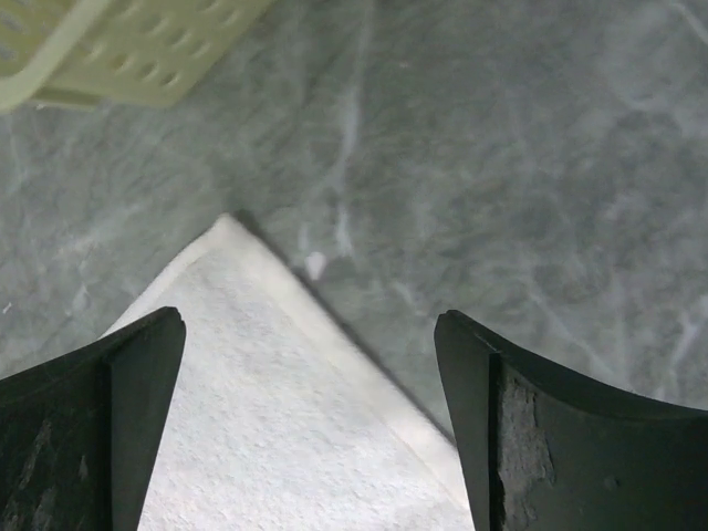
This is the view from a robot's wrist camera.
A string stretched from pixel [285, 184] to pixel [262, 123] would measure twenty-five millimetres.
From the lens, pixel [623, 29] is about one hundred sixty-five millimetres away.
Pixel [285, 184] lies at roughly one hundred eighty-seven millimetres from the camera.
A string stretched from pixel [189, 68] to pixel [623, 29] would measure one hundred forty-nine millimetres.
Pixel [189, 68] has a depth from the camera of one hundred sixty-six millimetres.
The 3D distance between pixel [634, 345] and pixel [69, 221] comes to two hundred thirty-three millimetres.
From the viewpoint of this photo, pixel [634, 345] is one hundred eighty-two millimetres away.
